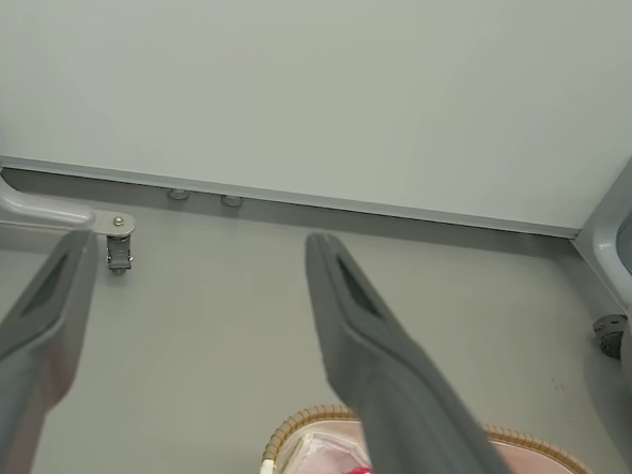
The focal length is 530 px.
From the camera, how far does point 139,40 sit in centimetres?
63.1

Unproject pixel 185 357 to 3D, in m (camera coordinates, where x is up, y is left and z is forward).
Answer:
(-0.152, 0.159, 0.640)

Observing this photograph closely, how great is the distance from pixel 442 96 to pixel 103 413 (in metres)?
0.593

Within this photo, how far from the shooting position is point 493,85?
75.5 centimetres

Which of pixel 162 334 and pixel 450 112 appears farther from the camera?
pixel 450 112

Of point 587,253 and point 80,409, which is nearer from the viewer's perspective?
point 80,409

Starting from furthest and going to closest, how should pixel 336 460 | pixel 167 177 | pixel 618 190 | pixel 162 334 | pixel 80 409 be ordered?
pixel 618 190 > pixel 167 177 > pixel 162 334 > pixel 80 409 > pixel 336 460

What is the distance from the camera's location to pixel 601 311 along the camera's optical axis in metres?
0.926

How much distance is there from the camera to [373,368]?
0.087 metres

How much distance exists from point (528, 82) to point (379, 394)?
76.2cm

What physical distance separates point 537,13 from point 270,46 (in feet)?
1.064

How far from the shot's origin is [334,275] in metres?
0.101

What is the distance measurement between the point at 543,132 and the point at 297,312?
42.7cm

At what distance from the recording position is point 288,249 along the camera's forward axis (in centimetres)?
83.9

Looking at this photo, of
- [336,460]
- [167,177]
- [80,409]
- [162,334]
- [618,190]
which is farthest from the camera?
[618,190]

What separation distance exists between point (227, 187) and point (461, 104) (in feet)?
1.132

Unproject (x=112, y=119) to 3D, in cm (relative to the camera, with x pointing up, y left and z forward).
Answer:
(16.8, 28.2, 69.6)

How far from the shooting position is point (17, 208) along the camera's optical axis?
2.028ft

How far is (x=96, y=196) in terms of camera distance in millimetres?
814

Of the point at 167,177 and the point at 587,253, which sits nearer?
the point at 167,177

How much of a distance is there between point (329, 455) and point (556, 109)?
0.574 m

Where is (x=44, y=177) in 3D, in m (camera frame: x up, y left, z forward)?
(0.102, 0.452, 0.808)

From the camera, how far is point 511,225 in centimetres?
92.5
